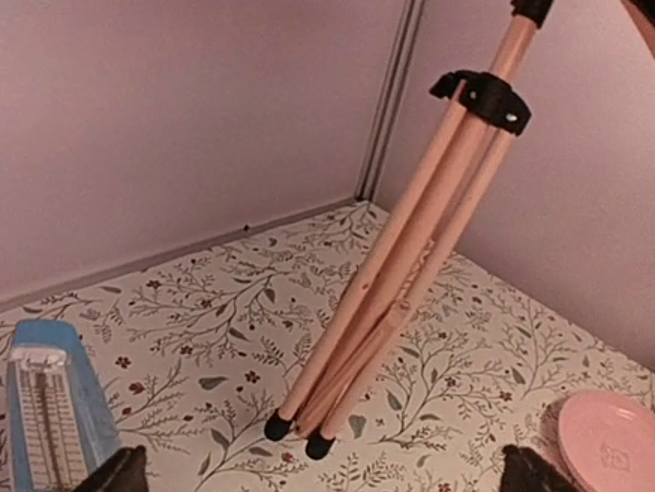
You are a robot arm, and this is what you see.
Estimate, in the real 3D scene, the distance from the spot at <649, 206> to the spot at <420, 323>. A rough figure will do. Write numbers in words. Forty-one centimetres.
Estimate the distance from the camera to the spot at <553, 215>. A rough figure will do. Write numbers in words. Eighty-one centimetres.
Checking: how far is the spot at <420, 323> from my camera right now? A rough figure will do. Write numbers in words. Seventy centimetres.
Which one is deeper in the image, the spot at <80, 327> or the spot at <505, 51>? The spot at <80, 327>.
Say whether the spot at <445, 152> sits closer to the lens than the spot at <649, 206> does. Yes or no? Yes.
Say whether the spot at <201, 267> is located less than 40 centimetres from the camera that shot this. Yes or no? No.
